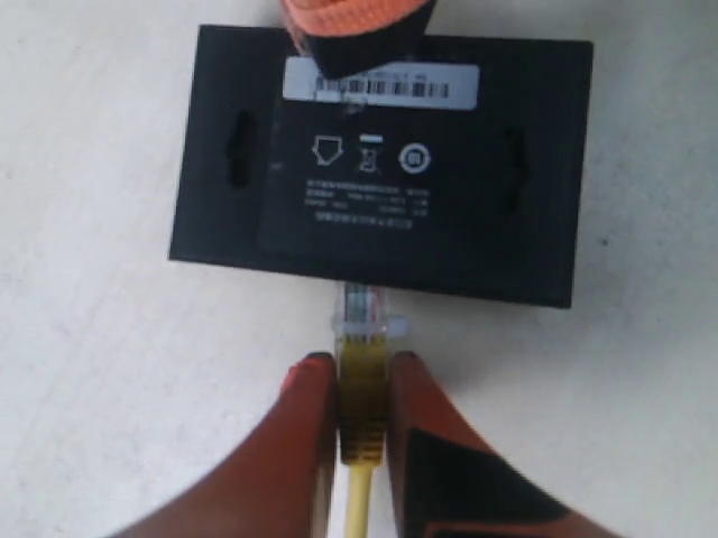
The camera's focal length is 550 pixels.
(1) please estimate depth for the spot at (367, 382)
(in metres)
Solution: 0.110
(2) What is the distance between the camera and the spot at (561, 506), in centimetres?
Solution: 6.7
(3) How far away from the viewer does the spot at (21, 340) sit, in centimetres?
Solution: 15.0
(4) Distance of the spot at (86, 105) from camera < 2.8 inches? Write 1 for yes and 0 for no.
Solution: 0
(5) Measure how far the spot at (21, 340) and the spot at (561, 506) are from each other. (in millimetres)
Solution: 142
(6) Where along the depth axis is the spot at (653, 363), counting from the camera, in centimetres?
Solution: 12.8
